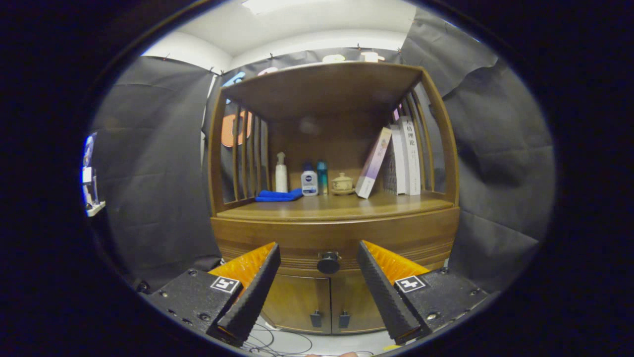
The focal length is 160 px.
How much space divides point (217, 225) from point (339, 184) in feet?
1.324

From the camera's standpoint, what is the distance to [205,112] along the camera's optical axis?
2.997 ft

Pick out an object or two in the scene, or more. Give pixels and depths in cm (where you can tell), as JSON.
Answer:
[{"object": "round dark knob", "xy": [328, 262], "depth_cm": 22.1}, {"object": "white spray bottle", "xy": [281, 173], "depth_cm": 60.5}, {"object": "wooden countertop", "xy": [342, 206]}, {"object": "wooden cabinet", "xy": [337, 232], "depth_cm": 26.2}, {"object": "folded blue cloth", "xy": [277, 195], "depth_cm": 51.1}, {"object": "small lidded pot", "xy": [342, 183], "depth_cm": 55.0}]

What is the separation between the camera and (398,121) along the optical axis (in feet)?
1.442

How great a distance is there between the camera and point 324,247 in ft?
0.866

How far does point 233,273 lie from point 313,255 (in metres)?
0.206

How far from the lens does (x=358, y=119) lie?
0.604 m

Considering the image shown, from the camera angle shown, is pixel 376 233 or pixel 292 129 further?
pixel 292 129

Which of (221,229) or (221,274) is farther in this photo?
(221,229)

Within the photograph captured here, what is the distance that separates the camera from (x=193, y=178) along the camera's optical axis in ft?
2.839

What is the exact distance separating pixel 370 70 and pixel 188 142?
116.8cm

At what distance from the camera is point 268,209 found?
1.232ft

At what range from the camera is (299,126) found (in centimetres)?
63.2

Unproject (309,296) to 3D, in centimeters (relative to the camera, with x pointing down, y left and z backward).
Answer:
(27.9, 2.5, -27.4)

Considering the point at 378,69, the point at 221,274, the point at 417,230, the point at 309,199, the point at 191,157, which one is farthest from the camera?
the point at 191,157

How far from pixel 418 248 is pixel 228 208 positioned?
1.479 ft

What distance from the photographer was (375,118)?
23.45 inches

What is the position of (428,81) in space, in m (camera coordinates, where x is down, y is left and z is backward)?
(-0.300, -0.271, -0.253)
